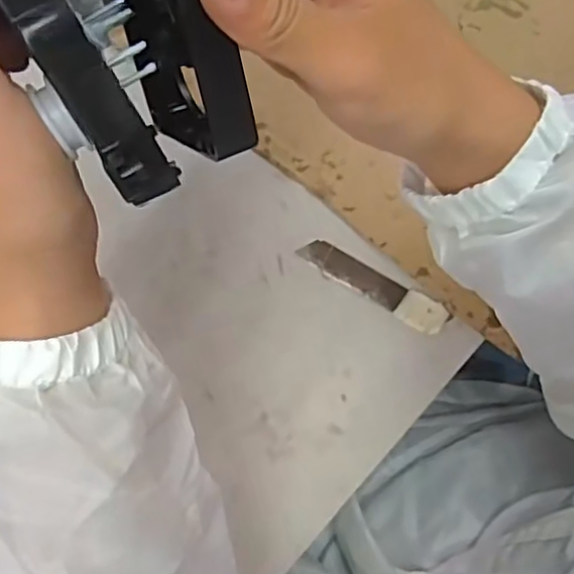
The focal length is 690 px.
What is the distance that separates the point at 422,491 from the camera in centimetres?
47.5

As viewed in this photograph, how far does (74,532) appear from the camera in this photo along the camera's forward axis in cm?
24.3

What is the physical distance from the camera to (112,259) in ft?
1.396

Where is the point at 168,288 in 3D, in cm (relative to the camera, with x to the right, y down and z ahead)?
(-7.2, 0.0, 43.1)

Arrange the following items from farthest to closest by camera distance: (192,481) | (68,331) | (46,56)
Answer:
1. (192,481)
2. (68,331)
3. (46,56)

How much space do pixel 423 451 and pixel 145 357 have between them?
0.296 m

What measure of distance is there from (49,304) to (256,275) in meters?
0.220

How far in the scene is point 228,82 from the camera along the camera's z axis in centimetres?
20.9

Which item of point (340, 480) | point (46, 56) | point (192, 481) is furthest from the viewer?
point (340, 480)

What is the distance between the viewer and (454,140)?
0.239 m

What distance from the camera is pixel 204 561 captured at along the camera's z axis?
12.82 inches

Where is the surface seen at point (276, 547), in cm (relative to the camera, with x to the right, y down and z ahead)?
(-0.5, 14.9, 41.2)

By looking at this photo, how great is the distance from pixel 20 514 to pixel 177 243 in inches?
8.79

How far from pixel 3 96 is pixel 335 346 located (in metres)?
0.278

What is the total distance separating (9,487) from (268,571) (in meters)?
0.218

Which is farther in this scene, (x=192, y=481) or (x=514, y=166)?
(x=192, y=481)

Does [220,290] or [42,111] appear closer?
[42,111]

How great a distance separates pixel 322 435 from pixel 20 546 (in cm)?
21.3

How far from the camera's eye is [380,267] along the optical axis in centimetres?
43.1

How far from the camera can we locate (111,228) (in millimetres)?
425

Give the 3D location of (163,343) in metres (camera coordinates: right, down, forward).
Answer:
(-0.074, 0.033, 0.426)

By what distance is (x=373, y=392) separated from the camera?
42.5 centimetres
